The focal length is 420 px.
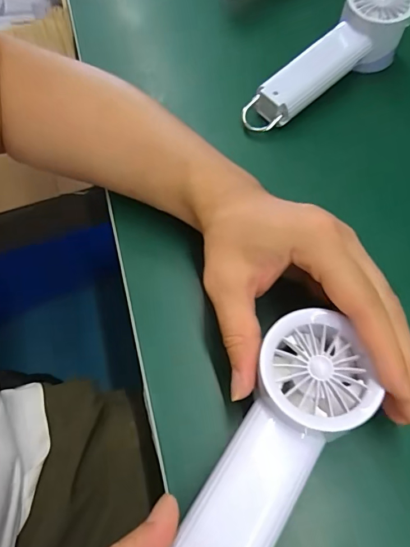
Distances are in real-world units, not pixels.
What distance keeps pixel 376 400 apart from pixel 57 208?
1.650ft

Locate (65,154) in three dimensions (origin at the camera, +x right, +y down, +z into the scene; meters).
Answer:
(-0.114, -0.100, 0.342)

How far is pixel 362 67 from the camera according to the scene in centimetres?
40.7

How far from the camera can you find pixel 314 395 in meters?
0.217

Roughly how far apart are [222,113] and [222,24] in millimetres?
167

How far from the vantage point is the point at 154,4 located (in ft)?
2.238

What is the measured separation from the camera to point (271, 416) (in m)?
0.219

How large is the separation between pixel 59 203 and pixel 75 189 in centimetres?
4.6

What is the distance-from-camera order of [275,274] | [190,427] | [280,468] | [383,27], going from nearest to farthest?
[280,468], [275,274], [190,427], [383,27]

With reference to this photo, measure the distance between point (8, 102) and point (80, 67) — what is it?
7.3 centimetres

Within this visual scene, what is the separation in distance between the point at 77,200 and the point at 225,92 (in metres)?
0.377

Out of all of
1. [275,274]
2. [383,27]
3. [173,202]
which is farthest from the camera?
[383,27]

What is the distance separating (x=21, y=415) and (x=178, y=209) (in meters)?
0.252

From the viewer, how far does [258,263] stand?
0.765 feet

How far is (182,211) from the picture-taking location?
0.975ft

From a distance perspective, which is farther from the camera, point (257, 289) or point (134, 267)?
point (134, 267)

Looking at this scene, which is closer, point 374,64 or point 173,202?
point 173,202

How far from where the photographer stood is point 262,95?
0.371 m

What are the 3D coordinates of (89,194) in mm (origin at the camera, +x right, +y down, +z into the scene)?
(-151, -105, 547)

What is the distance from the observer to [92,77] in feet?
1.053

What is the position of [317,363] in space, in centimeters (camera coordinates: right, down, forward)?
(5.9, 4.6, 21.8)

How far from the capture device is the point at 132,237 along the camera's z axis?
32.7 cm

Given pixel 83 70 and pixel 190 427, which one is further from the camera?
pixel 83 70
